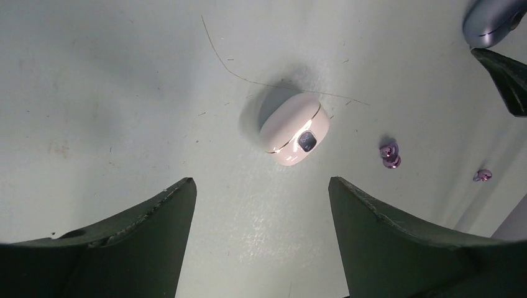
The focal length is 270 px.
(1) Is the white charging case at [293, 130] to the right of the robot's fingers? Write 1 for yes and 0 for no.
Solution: 1
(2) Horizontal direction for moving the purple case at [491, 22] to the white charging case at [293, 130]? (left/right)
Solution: left
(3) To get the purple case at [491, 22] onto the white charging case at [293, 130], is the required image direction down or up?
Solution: down
